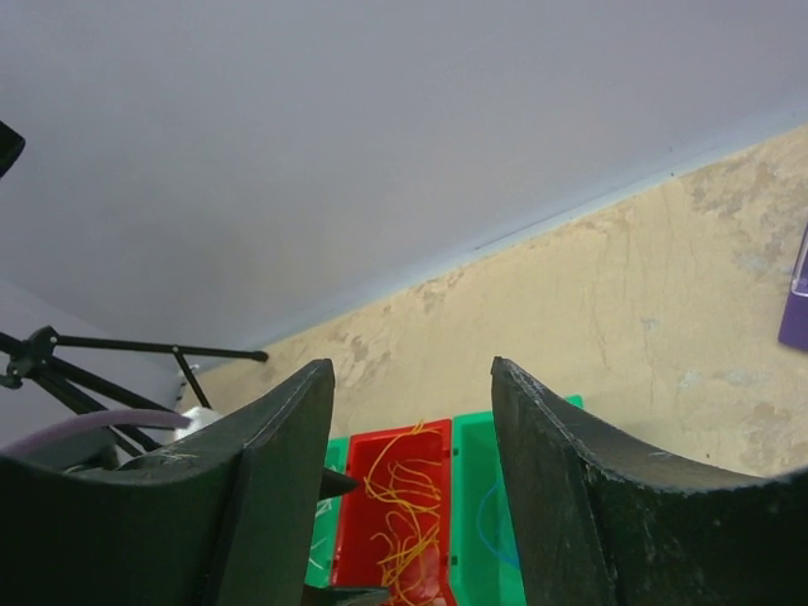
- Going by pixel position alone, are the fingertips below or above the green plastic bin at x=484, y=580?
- Above.
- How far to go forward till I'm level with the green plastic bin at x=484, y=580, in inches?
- Roughly 0.3 inches.
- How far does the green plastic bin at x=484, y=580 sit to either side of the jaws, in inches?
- Right by 2.3 inches.
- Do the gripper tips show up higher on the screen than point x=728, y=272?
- No.
